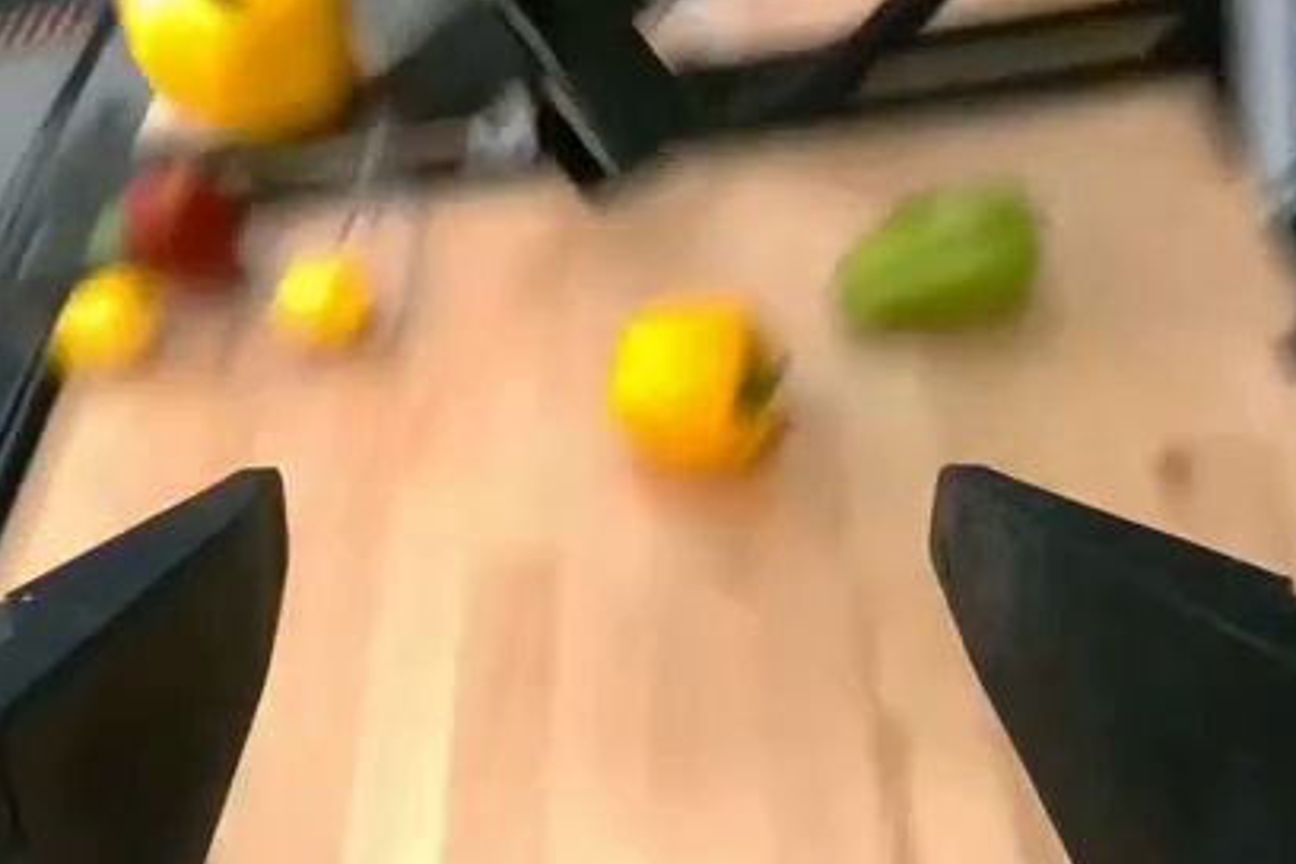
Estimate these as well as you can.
Q1. check: width of the yellow lemon located at 106,328 < 25 mm? (Y/N)
A1. N

Q2. What's the camera depth reading for the yellow lemon located at 106,328? A rough figure will do.
A2. 646 mm

